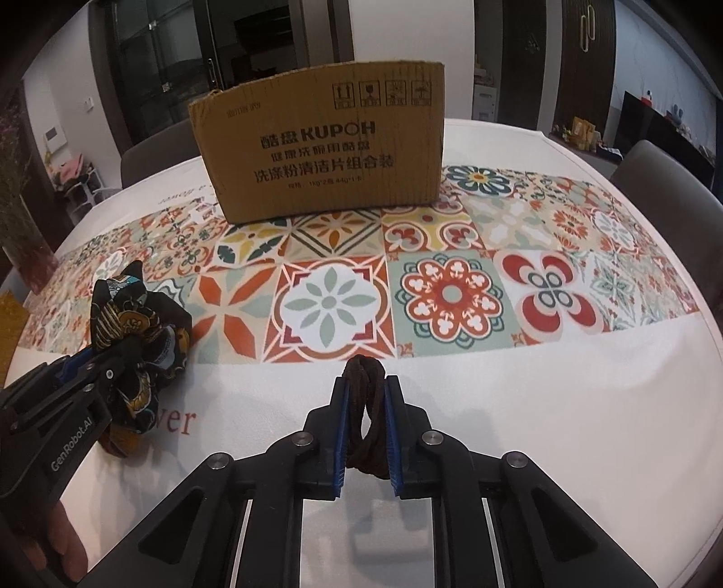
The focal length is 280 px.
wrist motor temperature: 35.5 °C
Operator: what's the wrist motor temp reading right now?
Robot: The wrist motor is at 35.5 °C.
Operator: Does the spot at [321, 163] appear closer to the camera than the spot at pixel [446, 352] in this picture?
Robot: no
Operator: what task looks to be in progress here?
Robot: Two grippers are handling hair ties or scrunchies over a table.
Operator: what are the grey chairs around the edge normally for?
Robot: sitting on
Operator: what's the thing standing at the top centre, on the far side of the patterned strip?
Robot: a brown cardboard box
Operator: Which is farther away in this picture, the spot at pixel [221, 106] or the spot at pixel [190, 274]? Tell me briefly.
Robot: The spot at pixel [190, 274] is the more distant one.
